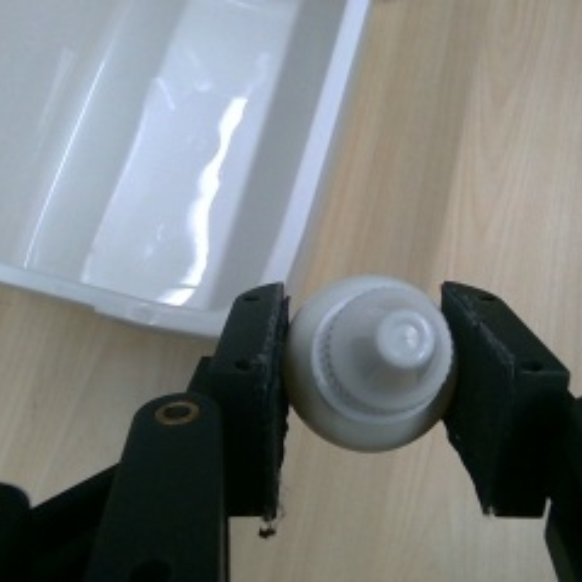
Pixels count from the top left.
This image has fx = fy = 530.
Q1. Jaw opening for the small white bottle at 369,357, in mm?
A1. 28

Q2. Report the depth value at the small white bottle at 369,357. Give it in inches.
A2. 3.2

